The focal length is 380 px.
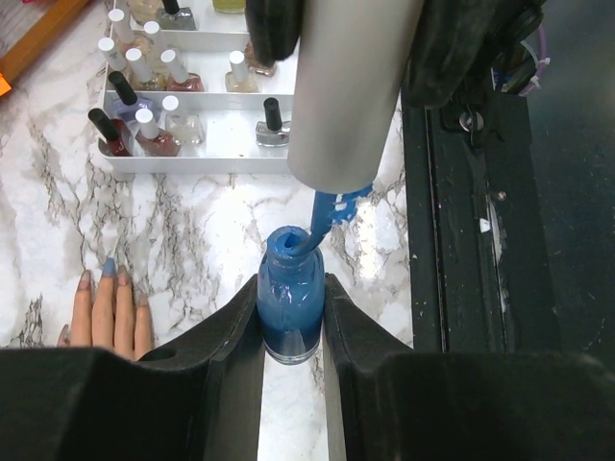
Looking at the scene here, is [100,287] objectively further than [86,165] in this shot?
No

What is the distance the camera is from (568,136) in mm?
467

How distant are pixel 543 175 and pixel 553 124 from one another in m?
0.075

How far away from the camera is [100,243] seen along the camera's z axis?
0.387 m

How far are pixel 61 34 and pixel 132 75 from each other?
0.465ft

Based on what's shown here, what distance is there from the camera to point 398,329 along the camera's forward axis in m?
0.391

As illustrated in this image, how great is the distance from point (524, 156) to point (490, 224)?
103 mm

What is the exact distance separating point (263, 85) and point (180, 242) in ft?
0.686

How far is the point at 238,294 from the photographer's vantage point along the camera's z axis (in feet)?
0.394

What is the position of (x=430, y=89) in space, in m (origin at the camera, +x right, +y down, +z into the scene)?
(0.017, -0.021, 0.054)

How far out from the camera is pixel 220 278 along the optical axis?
38.8 centimetres

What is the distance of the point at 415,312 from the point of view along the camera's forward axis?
15.72 inches

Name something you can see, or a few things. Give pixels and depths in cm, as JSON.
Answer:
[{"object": "open blue nail-polish bottle", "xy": [287, 305], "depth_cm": 10.4}]

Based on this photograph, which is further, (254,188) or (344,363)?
(254,188)

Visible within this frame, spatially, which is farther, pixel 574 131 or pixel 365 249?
pixel 574 131

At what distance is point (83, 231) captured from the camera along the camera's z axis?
1.273 feet

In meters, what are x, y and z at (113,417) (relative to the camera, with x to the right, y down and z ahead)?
(-0.020, 0.019, 0.038)

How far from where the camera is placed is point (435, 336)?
395 mm
